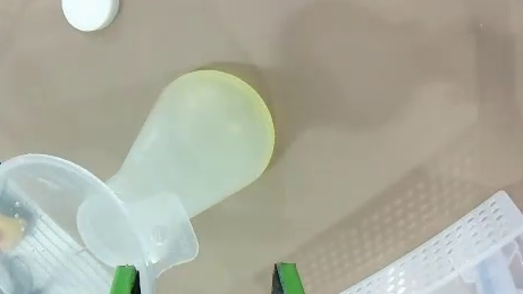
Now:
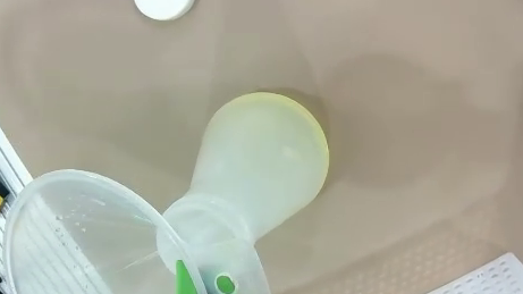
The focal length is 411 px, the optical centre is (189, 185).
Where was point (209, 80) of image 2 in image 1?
[150, 75]
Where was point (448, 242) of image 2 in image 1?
[428, 189]
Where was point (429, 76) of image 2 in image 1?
[362, 20]
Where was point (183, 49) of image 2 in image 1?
[121, 52]
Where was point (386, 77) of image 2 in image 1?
[316, 32]
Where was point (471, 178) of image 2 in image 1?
[436, 118]
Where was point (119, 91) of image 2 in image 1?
[79, 103]
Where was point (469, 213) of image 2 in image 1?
[444, 156]
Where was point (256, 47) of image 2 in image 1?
[184, 33]
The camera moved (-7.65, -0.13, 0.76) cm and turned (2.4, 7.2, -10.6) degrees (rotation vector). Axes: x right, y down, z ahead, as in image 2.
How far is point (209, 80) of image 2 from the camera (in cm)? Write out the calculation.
In image 1: (150, 75)
Lens distortion: small
With the camera's turn undone = (150, 75) rotated by (-2.4, -7.2, 10.6) degrees = (118, 81)
Parallax in x = 118 - 209 = -91 px
Pixels from centre = 118 - 189 = -71 px
Depth = (focal length × move right - pixels from centre × move ahead) / parallax = (411 × (-7.65) - (-71) × 0.76) / (-91) = (-3144.15 - (-53.96)) / (-91) = -3090.19 / (-91) = 34.0 cm
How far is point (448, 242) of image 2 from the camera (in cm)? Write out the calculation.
In image 1: (428, 189)
Lens distortion: too large to triangulate
Depth by eye ≈ 30.8 cm
